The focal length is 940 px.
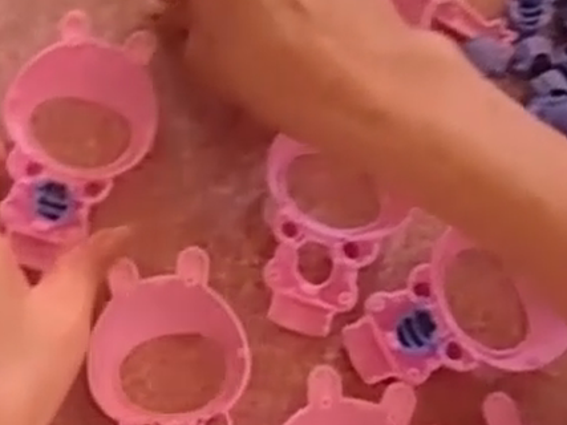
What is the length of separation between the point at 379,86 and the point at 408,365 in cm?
12.1

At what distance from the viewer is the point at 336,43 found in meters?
0.313

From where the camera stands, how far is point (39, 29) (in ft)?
1.338

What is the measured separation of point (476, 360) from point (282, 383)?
2.97 inches

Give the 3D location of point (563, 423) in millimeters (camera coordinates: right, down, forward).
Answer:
(111, 84, 399)

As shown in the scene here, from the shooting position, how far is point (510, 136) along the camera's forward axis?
310 millimetres

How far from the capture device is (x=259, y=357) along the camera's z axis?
38.6 cm

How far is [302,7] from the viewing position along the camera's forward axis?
1.040ft

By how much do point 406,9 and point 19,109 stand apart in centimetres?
17.2

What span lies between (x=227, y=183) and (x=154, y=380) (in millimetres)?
89

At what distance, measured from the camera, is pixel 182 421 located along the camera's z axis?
35.6 cm

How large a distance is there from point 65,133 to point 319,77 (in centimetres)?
13.4

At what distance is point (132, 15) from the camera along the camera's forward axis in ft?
1.358

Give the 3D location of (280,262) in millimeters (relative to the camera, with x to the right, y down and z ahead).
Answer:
(-2, 20, 382)

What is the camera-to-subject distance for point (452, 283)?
0.403m

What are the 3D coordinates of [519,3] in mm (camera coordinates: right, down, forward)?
(104, -93, 437)

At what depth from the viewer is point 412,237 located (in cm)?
40.9
